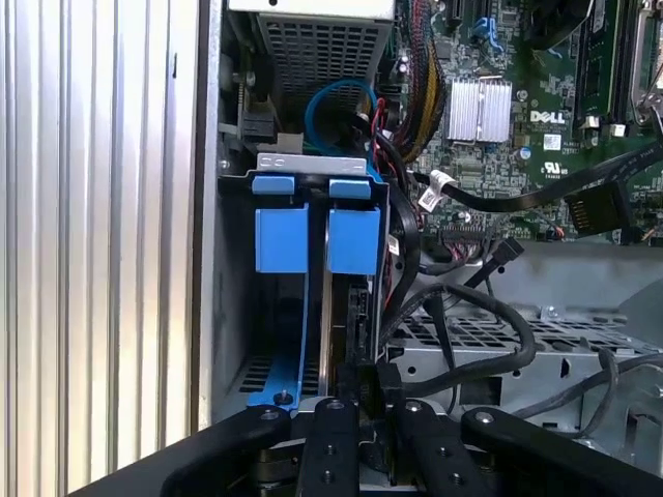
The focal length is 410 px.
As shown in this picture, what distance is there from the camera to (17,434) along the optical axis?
322 mm

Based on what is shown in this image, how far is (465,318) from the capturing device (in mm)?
312

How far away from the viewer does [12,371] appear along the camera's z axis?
31.9cm

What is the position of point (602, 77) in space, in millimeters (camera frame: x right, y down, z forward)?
(184, -120, 276)

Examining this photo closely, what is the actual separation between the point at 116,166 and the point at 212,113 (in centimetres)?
20.6

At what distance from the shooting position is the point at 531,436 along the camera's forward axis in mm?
103

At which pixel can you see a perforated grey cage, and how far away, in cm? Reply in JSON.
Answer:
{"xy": [497, 342], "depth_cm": 24.9}

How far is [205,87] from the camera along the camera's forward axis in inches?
5.84

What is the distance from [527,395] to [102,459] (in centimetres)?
32.3

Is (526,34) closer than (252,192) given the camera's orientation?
No

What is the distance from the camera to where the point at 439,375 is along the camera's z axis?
9.10 inches

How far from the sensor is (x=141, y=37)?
0.309 meters

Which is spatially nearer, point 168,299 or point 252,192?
point 252,192

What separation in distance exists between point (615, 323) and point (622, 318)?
0.037 ft

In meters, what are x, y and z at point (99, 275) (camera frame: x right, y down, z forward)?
(-0.182, 0.018, 0.318)

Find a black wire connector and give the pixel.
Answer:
(368, 384)

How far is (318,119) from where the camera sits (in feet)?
0.773

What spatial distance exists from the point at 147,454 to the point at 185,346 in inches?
3.71

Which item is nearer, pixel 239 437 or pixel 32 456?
pixel 239 437

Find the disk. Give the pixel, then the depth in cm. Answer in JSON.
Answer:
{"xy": [329, 311], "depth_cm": 17.6}
